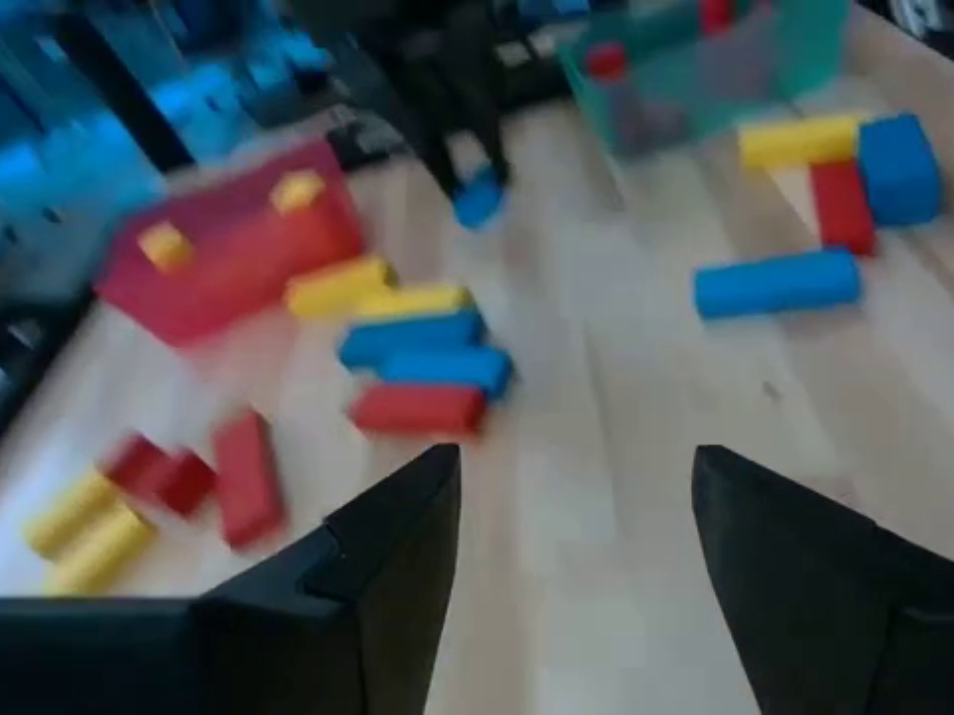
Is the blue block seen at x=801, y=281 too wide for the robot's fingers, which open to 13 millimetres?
yes
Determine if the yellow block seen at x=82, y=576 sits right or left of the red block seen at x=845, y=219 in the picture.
left
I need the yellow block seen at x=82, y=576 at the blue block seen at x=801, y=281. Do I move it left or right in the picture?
right
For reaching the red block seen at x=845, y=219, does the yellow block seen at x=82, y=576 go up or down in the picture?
up
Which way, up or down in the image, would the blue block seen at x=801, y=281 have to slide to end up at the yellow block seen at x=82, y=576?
down
